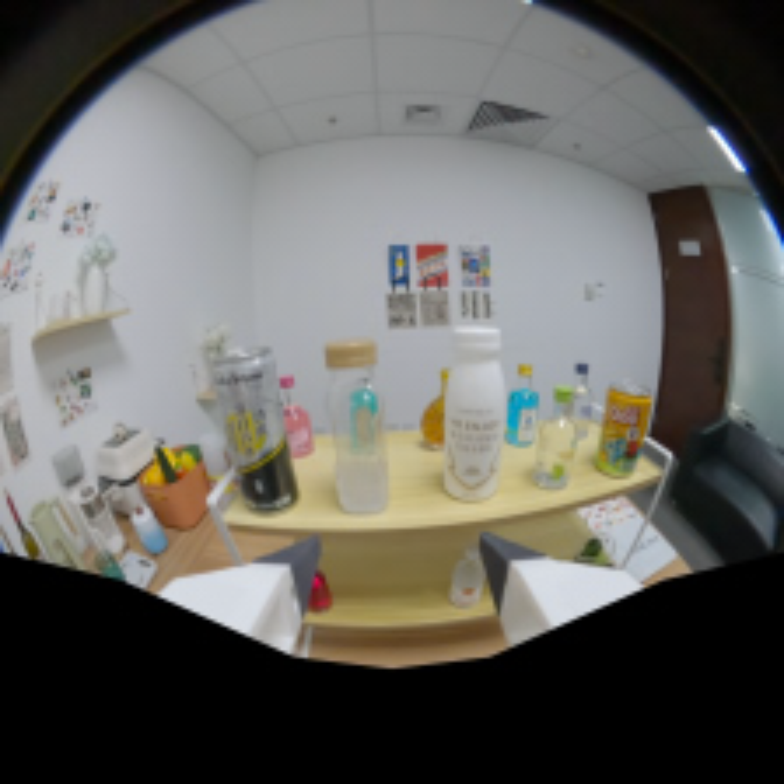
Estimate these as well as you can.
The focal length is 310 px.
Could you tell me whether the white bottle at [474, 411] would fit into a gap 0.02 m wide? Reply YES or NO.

NO

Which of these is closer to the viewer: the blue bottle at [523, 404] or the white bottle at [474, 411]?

the white bottle

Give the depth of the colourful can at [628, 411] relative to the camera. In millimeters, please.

about 230 mm

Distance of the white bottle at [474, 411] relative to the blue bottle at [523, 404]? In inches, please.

about 5.4 in

